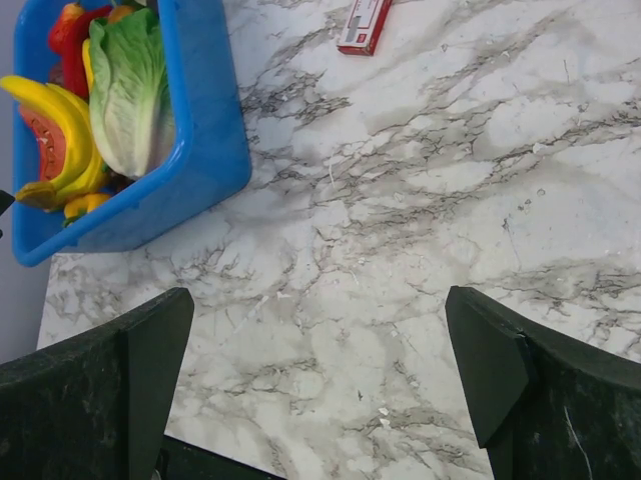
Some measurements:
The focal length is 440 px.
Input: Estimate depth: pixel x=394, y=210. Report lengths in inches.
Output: Maybe 15.7 inches.
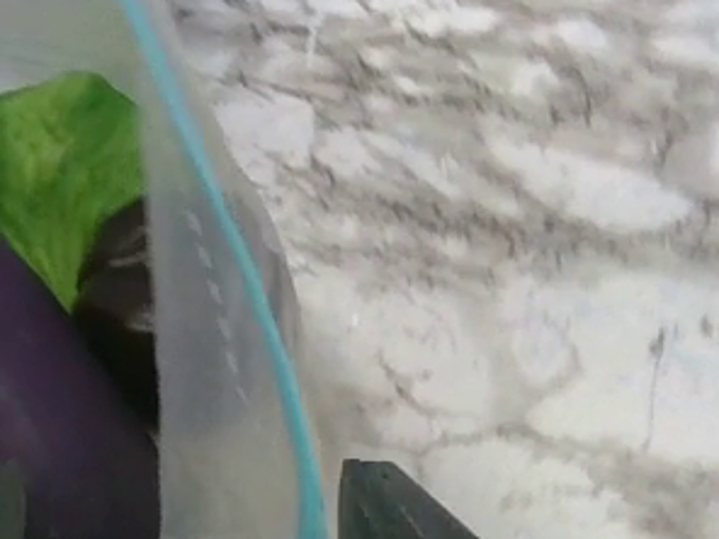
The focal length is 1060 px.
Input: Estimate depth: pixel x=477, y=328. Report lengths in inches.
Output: Maybe 15.2 inches.
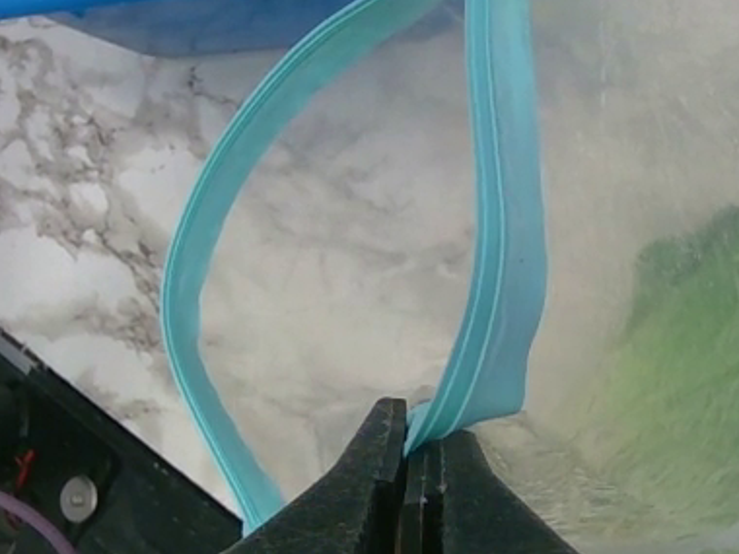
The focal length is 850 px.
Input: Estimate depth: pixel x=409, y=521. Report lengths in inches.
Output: Maybe 3.5 inches.
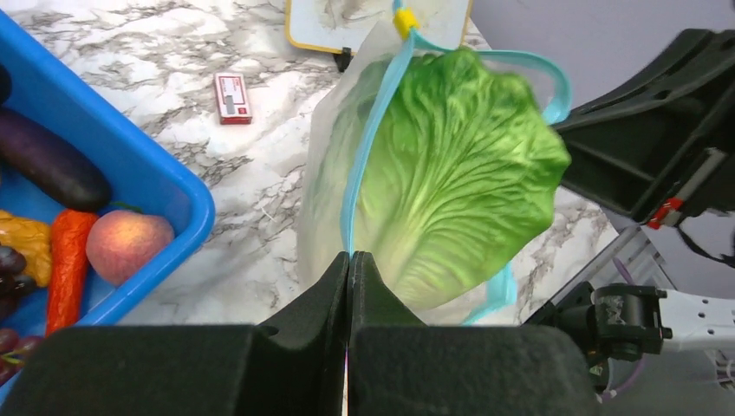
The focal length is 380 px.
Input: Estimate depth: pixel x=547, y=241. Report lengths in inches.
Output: Maybe 24.6 inches.
